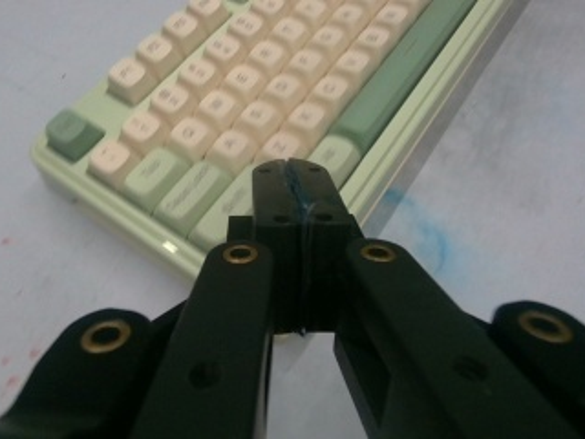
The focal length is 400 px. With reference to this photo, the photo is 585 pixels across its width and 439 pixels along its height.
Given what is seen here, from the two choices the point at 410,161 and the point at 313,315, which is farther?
the point at 410,161

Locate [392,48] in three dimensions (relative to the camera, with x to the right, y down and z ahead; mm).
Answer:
(47, -81, 192)

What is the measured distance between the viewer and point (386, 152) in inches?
6.62

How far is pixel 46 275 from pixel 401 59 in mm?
189

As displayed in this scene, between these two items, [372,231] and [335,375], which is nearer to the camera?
[335,375]

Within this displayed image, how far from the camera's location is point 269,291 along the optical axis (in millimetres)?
68

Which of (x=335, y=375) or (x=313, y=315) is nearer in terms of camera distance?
(x=313, y=315)

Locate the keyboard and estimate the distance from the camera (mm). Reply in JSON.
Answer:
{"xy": [244, 99], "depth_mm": 178}

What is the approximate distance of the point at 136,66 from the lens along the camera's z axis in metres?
0.180

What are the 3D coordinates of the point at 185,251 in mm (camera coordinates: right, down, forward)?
(-41, 12, 148)

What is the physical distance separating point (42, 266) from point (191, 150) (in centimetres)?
8.9

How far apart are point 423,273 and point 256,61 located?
5.70 inches

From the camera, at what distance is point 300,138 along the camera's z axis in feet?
0.544

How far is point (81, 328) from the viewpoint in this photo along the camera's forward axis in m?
0.061

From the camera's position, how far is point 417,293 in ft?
0.227

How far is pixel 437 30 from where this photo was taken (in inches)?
7.52

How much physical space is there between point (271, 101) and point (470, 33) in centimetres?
10.6

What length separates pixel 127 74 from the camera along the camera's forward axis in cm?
17.8
